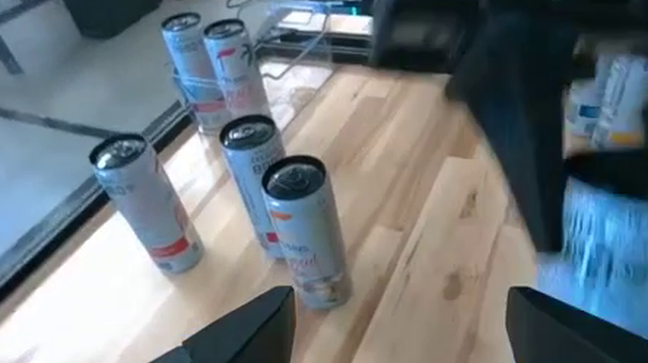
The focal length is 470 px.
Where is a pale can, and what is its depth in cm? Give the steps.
Pixel: (194, 76)
Endpoints: (178, 15), (212, 130)
Span in the image = sqrt((212 - 178)^2 + (130 - 15)^2) = 120 px
Actual span ≈ 16.0 cm
Depth = focal length * actual span / span in the image = 470 * 16.0 / 120 = 62.7 cm
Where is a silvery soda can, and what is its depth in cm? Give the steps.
Pixel: (231, 47)
Endpoints: (218, 76), (255, 63)
Span in the image = sqrt((255 - 218)^2 + (76 - 63)^2) = 39 px
Actual span ≈ 5.2 cm
Depth = focal length * actual span / span in the image = 470 * 5.2 / 39 = 62.7 cm
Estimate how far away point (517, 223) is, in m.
0.529
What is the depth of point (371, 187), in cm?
60.0
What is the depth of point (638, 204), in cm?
14.3
